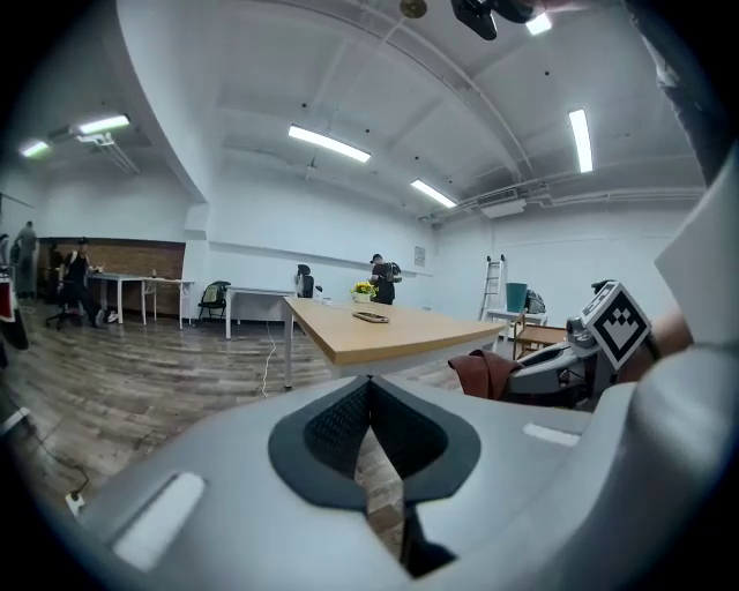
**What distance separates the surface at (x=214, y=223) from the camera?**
2.37 m.

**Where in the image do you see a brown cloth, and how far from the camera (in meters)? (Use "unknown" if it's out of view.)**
(x=485, y=373), 0.19 m

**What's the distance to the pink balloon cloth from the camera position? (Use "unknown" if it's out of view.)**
unknown

